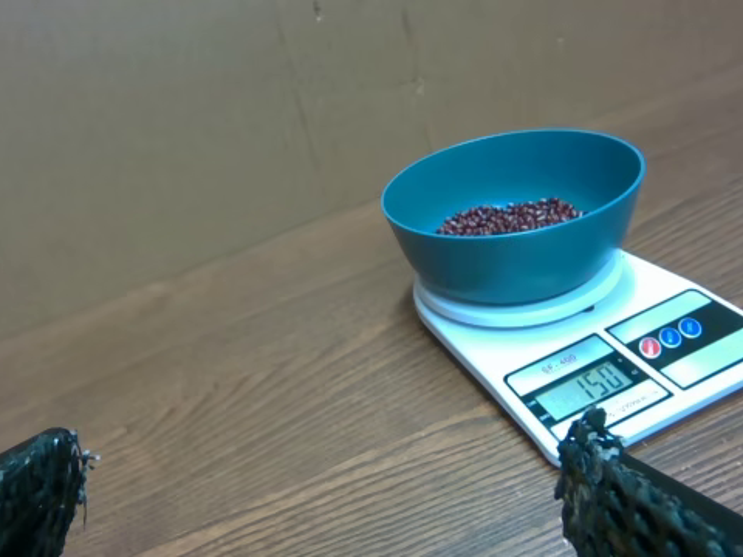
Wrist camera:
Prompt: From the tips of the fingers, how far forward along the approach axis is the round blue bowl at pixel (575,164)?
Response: 0.306 metres

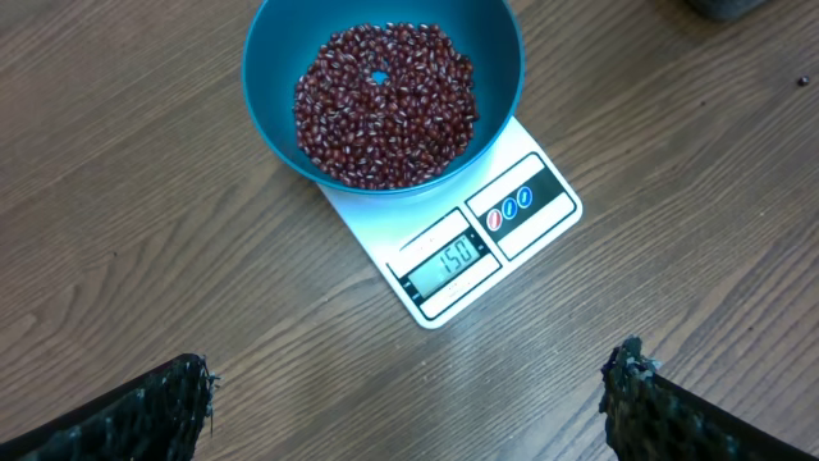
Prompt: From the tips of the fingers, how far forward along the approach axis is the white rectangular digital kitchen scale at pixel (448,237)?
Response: 0.202 metres

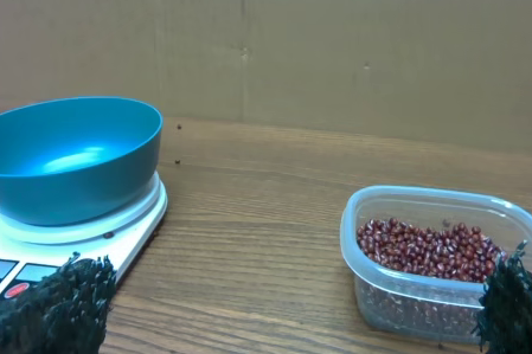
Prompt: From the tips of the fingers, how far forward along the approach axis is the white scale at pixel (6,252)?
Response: 0.176 metres

